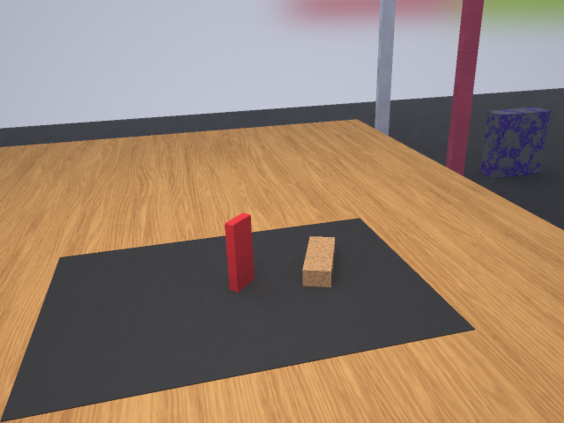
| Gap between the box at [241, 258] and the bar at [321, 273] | 6 cm |
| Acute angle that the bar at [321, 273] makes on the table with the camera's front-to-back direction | 9 degrees |
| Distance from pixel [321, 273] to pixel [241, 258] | 9 cm |
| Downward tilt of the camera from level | 22 degrees |
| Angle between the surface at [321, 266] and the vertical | 89 degrees |
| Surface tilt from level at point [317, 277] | 90 degrees |
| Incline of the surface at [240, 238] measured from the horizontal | 90 degrees |
